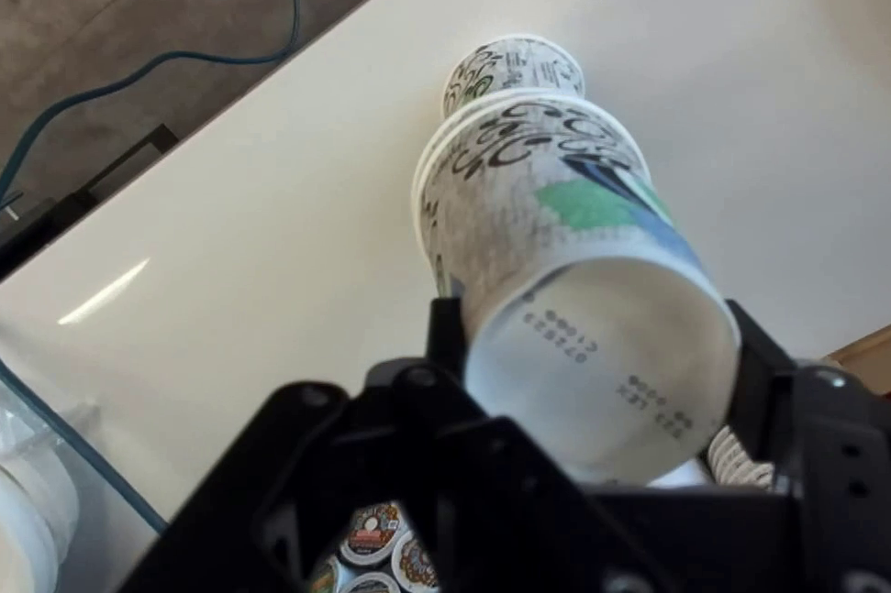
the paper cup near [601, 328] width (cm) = 5.3
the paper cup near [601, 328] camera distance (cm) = 14.7
